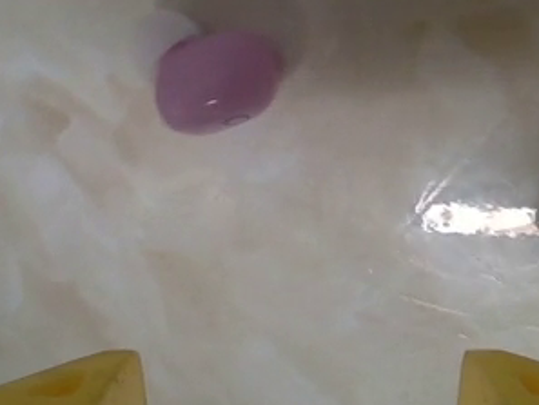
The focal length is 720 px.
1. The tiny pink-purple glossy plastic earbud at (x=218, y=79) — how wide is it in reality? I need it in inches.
0.8 inches
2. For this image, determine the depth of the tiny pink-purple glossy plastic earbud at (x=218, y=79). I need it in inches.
4.3 inches
